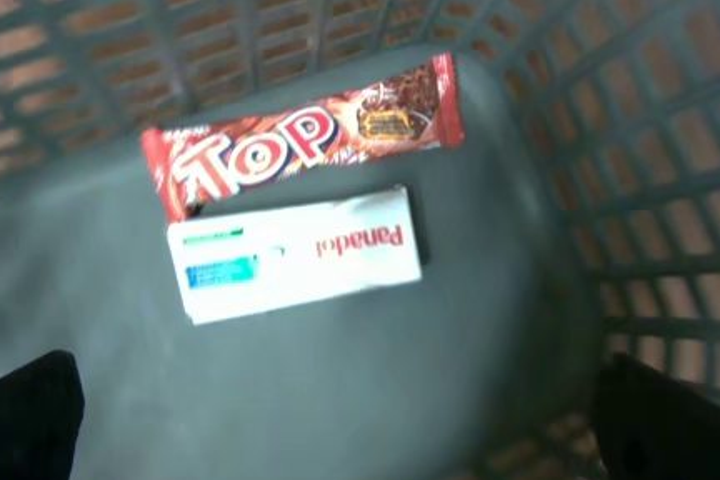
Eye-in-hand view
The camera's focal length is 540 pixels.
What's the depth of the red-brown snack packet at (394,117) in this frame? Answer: approximately 310 millimeters
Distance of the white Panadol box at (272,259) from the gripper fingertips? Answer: approximately 184 millimeters
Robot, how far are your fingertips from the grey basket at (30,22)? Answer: approximately 161 millimeters
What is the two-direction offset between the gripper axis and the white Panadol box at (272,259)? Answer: 32 millimeters left and 81 millimeters down
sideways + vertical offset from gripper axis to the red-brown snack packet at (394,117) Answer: 33 millimeters right and 27 millimeters down
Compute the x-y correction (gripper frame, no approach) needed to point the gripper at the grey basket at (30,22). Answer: 103 millimeters left and 43 millimeters up
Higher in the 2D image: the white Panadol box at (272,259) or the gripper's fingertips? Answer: the white Panadol box at (272,259)
